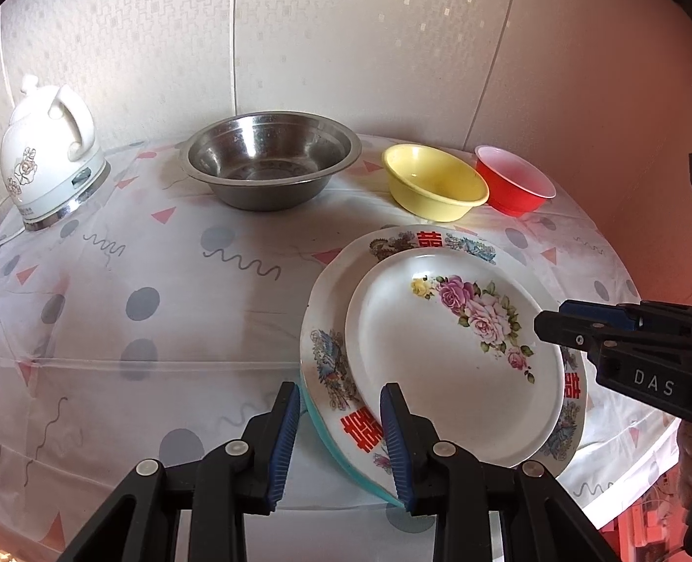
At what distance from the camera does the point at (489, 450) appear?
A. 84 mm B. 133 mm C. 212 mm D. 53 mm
B. 133 mm
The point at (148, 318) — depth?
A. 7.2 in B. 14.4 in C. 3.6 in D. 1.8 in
A. 7.2 in
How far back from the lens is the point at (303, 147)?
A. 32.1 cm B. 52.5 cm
A. 32.1 cm
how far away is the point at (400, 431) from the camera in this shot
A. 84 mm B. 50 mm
A. 84 mm
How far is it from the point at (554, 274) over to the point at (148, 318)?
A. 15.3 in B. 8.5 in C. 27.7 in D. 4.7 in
A. 15.3 in
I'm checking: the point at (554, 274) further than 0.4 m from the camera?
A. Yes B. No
B. No
